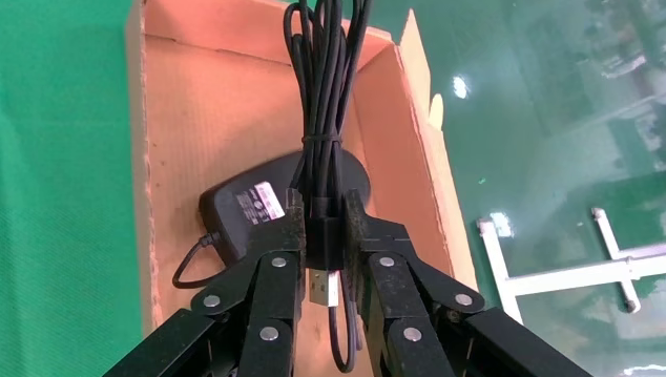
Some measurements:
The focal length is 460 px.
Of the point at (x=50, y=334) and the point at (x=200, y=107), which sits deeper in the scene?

the point at (x=200, y=107)

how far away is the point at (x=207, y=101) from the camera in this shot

0.280 meters

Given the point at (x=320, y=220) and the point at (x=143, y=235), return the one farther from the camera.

the point at (x=143, y=235)

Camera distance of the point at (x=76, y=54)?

0.240 meters

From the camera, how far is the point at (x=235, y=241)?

0.234 meters

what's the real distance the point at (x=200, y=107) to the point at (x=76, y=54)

0.073 meters

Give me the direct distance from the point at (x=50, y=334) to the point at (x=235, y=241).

0.094 meters

